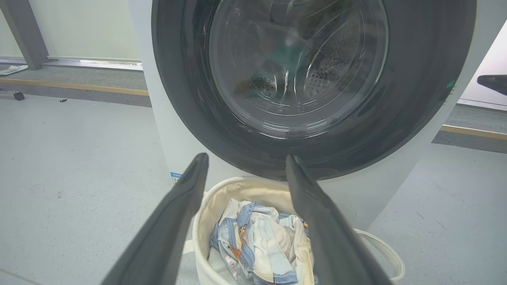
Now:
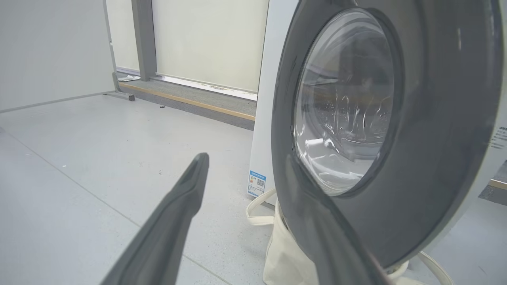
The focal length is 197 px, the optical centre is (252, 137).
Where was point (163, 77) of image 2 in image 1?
[59, 61]
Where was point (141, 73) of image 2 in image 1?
[27, 60]
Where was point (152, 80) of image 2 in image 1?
[45, 66]
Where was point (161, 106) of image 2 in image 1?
[62, 99]
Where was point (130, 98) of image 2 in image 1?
[16, 96]
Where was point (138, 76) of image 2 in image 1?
[25, 64]
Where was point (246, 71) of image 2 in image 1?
hidden
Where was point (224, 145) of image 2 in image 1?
[148, 137]
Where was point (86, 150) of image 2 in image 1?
out of view
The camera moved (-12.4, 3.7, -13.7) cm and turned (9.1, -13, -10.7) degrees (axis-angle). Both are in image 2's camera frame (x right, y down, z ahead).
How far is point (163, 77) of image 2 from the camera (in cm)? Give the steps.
Match in image 1: (59, 61)
Lens distortion: too large to triangulate
Estimated depth ≈ 204.1 cm
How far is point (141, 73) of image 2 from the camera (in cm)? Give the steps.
Match in image 1: (27, 60)
Lens distortion: too large to triangulate
Estimated depth ≈ 196.4 cm
